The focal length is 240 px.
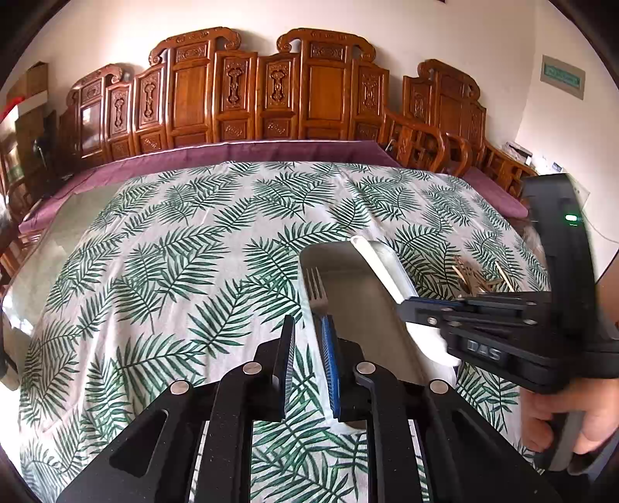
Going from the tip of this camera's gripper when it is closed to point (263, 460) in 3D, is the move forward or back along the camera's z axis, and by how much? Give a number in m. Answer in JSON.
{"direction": "forward", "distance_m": 0.028}

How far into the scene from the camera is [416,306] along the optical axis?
17.2 cm

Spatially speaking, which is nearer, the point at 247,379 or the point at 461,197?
the point at 247,379

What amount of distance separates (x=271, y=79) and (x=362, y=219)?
1022 mm

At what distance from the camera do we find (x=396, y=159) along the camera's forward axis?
1.016 meters

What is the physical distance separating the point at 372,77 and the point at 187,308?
4.464ft

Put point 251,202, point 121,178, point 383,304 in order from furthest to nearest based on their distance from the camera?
1. point 121,178
2. point 251,202
3. point 383,304

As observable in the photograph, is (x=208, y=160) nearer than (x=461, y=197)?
No

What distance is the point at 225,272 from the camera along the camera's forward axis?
312 mm

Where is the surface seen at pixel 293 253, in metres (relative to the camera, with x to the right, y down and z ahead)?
(-0.023, -0.015, 0.347)

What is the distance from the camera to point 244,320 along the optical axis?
0.264m

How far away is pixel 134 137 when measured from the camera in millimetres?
917

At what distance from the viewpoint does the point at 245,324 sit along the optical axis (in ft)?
0.854

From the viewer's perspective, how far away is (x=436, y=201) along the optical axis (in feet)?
1.729

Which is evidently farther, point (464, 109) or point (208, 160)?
point (464, 109)

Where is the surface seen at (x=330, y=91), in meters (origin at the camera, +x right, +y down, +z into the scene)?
(0.111, -0.890, 0.994)

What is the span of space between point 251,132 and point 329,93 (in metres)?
0.455

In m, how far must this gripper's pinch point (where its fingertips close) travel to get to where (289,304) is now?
0.157

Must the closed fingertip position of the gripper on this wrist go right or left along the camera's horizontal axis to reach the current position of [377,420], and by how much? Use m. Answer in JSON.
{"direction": "right", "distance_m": 0.020}

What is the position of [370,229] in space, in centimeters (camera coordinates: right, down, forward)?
(10.8, -6.0, 40.6)

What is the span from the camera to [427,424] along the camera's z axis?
0.058 metres

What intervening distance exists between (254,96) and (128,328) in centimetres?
117.3

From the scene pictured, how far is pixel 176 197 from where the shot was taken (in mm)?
440

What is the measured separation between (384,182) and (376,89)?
0.880m

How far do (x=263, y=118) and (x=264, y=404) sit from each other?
125.6 cm

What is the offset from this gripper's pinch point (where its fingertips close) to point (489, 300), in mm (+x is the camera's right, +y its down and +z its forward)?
(142, -6, 16)

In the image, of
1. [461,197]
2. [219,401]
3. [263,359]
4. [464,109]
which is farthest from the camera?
[464,109]
